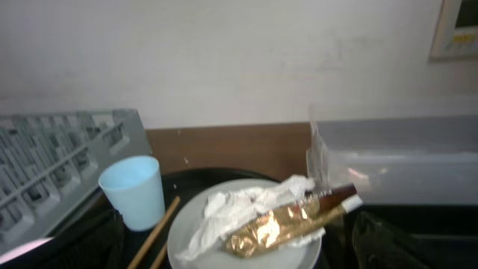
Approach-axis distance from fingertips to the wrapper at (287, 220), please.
13.7 cm

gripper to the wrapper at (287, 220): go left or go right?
right

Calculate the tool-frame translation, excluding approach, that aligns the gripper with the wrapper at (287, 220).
5.7 cm to the right and 13.1 cm down

